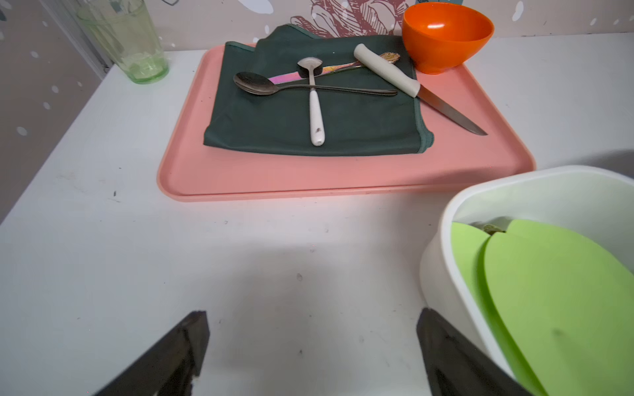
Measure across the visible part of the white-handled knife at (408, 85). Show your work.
Physical span: about 19.9 cm
Edge pixels: (355, 49), (483, 135)
Span in pixels = sqrt((483 - 355)^2 + (135 - 49)^2) = 154 px
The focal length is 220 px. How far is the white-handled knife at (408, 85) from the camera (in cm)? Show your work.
Distance = focal length * physical span / span in pixels = 220 * 19.9 / 154 = 28.4 cm
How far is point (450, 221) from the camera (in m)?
0.14
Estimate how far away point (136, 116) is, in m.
0.28
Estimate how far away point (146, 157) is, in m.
0.25
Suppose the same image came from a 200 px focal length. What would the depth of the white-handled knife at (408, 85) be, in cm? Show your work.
Distance = focal length * physical span / span in pixels = 200 * 19.9 / 154 = 25.8 cm
